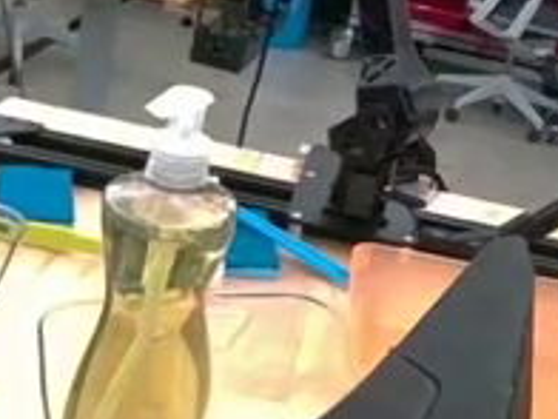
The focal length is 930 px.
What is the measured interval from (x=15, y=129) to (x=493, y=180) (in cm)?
268.4

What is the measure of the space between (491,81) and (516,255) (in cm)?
432.1

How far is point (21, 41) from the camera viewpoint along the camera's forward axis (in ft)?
12.514

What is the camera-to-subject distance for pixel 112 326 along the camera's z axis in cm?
47.4

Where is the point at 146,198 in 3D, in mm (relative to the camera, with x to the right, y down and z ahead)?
(-58, -6, 445)

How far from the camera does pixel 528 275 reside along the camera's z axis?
0.090 metres

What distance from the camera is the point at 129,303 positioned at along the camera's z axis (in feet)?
1.528

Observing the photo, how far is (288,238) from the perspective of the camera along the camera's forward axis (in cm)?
85.6

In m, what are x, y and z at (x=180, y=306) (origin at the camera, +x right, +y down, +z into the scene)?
(-0.044, 0.046, 0.474)

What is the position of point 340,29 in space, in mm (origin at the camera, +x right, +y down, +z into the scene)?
(328, -934, 4782)

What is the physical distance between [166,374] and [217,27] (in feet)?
6.195

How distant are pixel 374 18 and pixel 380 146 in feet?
0.392

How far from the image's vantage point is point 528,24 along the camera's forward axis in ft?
13.945

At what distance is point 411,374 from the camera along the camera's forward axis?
7.2 centimetres

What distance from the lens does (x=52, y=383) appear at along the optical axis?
0.648 m

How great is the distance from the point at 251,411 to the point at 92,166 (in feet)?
1.233

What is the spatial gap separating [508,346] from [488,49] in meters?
4.453

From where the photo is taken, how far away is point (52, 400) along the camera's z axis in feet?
2.077
